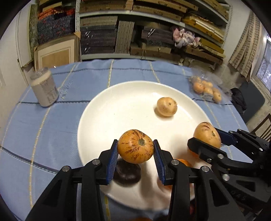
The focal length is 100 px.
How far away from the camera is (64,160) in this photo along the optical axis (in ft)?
0.445

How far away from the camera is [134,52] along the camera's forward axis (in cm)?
101.4

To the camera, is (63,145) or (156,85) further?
(156,85)

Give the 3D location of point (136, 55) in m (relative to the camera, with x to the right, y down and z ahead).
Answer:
(0.003, -0.674, 1.041)

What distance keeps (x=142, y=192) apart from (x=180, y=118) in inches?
6.88

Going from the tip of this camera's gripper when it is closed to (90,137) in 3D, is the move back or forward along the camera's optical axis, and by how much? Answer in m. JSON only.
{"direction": "forward", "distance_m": 0.019}

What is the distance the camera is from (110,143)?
6.58 inches

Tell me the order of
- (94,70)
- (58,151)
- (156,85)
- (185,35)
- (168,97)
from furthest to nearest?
1. (185,35)
2. (94,70)
3. (156,85)
4. (168,97)
5. (58,151)

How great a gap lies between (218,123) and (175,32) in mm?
1141

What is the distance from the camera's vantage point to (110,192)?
0.095 m

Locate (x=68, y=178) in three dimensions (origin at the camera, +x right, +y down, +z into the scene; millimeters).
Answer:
(-48, 45, 53)

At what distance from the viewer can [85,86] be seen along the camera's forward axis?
26.3 cm

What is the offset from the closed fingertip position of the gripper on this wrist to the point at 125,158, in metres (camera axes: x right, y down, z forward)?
(-0.011, 0.009, -0.030)

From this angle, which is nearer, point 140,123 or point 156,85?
point 140,123

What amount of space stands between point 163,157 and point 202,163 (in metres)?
0.126

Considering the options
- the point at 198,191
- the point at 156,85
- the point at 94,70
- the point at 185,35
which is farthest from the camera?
the point at 185,35

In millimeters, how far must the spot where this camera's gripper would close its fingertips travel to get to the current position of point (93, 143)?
68

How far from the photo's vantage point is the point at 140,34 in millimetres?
917

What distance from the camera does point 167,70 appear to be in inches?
15.39

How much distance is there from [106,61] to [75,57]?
779 millimetres

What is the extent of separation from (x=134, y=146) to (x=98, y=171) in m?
0.043

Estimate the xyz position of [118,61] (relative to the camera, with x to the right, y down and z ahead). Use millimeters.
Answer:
(-70, -217, 379)

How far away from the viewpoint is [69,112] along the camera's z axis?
0.201 m

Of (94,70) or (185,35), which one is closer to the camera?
(94,70)

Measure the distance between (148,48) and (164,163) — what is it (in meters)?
1.198

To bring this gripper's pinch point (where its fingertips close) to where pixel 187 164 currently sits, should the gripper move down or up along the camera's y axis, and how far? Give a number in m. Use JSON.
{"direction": "down", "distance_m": 0.035}

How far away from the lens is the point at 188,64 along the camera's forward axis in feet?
3.512
